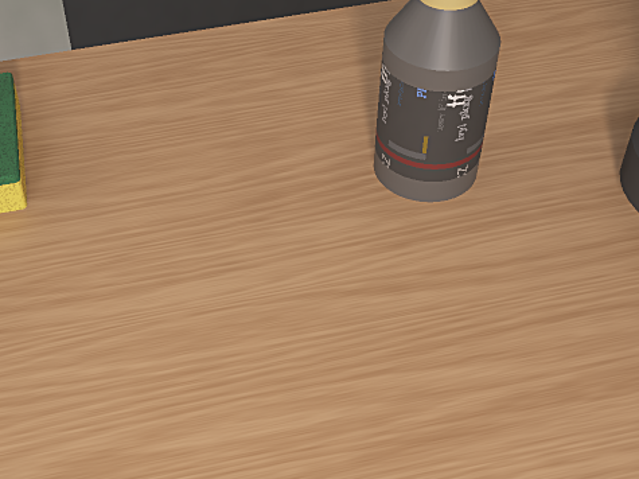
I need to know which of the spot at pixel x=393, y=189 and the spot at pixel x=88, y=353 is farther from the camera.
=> Measured from the camera, the farther of the spot at pixel x=393, y=189 and the spot at pixel x=88, y=353 is the spot at pixel x=393, y=189.
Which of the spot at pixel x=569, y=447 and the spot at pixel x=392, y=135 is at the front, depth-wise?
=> Measured from the camera, the closer of the spot at pixel x=569, y=447 and the spot at pixel x=392, y=135 is the spot at pixel x=569, y=447.
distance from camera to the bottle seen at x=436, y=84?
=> Measured from the camera, the bottle seen at x=436, y=84 is 468mm away.
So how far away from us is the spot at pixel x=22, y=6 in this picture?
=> The estimated depth of the spot at pixel x=22, y=6 from the camera is 2206mm.
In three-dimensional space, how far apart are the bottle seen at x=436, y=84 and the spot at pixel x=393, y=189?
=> Measured in 3D, the distance from the bottle seen at x=436, y=84 to the spot at pixel x=393, y=189 is 77mm.
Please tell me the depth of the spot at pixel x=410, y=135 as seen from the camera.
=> The distance between the lens and the spot at pixel x=410, y=135 is 494mm.
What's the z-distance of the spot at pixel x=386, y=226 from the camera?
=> Seen from the camera, the spot at pixel x=386, y=226 lies at a depth of 510mm.
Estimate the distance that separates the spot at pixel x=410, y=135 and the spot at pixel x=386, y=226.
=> As the crow flies, the spot at pixel x=410, y=135 to the spot at pixel x=386, y=226 is 50mm.
